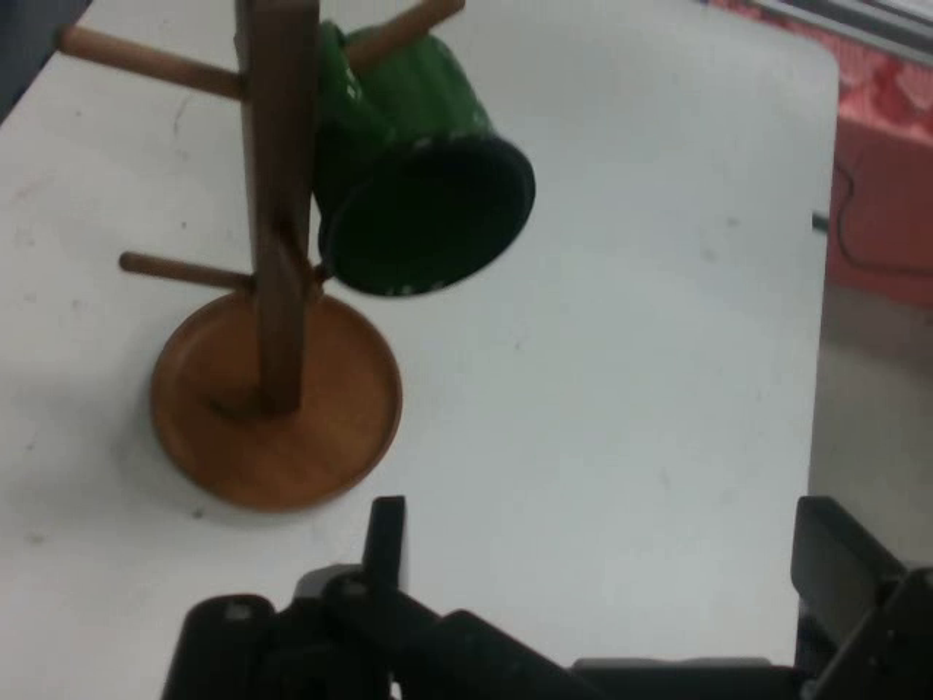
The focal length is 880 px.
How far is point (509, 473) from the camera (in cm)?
56.0
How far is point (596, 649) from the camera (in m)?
0.52
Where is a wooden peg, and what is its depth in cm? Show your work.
Location: (79, 43)
Opposite edges: (58, 36), (242, 89)
Span in pixels = sqrt((242 - 58)**2 + (89 - 36)**2) = 191 px
True span ~ 6.1 cm
Distance = focal length * true span / span in pixels = 880 * 6.1 / 191 = 28.1 cm
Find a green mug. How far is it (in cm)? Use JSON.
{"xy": [426, 196], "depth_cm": 38.8}
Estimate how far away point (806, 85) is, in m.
0.78
